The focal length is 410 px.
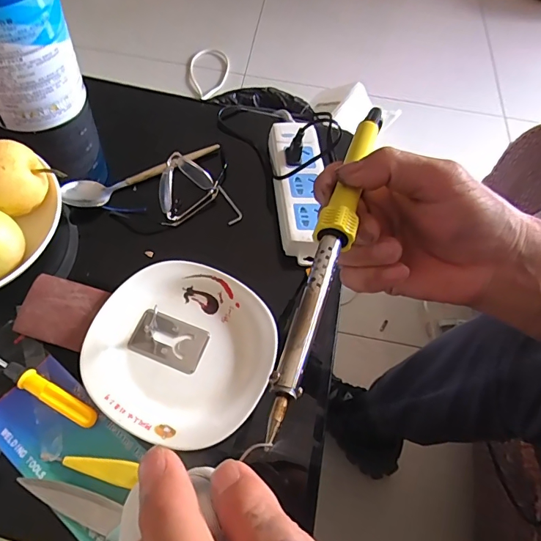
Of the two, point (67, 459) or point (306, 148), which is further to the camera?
point (306, 148)

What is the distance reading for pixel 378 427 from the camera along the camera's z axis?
614mm

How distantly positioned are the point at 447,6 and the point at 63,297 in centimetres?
237.6

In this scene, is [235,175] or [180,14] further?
[180,14]

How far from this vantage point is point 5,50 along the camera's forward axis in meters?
0.39

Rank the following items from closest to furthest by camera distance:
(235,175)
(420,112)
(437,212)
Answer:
1. (437,212)
2. (235,175)
3. (420,112)

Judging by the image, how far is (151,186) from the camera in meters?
0.47

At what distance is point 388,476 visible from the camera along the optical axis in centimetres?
73.8

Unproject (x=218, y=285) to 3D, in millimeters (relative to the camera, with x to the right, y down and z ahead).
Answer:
(-52, 15, 399)

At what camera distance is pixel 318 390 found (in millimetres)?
535

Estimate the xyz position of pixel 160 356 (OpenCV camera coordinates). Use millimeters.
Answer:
(-102, 79, 367)

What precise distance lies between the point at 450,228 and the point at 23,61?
0.43 metres

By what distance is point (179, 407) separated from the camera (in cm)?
34.2

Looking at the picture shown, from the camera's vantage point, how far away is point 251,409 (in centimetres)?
34.2

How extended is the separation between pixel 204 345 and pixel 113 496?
0.14 meters

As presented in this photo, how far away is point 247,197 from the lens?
544mm

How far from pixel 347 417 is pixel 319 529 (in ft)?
0.70

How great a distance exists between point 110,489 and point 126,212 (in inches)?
10.66

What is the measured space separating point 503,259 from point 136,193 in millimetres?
362

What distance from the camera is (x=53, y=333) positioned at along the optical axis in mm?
356

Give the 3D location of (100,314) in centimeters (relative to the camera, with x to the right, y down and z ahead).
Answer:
(-15.8, 4.1, 36.5)

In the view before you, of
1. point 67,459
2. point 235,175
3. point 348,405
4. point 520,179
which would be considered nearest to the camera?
point 67,459
